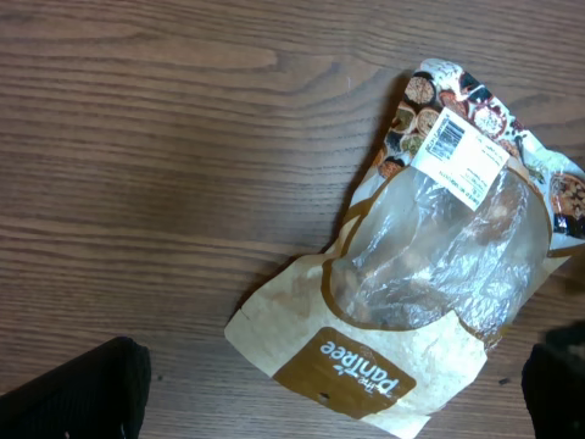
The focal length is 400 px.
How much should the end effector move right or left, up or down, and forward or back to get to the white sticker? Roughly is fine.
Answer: right 7 cm; up 1 cm; forward 14 cm
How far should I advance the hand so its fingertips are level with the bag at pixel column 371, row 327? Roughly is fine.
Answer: 10 cm
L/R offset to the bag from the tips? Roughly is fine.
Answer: right 2 cm
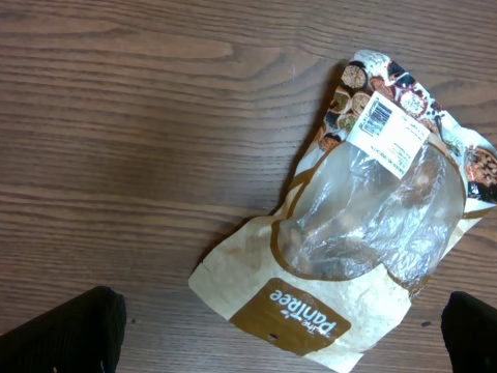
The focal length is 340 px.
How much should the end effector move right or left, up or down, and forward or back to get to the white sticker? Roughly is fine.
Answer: right 7 cm; up 1 cm; forward 14 cm
